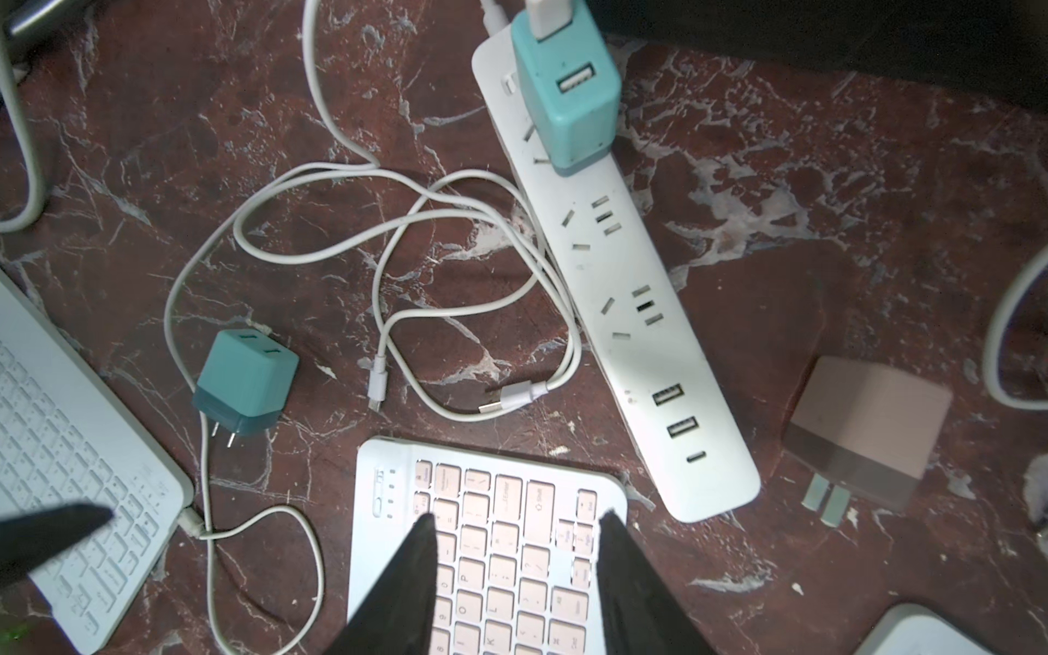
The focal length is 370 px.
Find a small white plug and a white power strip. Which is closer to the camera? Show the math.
Small white plug: at (376, 380), depth: about 20.6 cm
White power strip: at (653, 362), depth: about 16.1 cm
Depths: 16.1 < 20.6
Closer to the camera: white power strip
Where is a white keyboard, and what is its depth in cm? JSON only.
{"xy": [518, 512], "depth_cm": 19.4}
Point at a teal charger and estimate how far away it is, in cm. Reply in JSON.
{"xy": [245, 378], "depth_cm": 20.3}
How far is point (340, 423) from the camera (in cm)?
22.1
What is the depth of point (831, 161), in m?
0.167
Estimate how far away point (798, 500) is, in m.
0.173
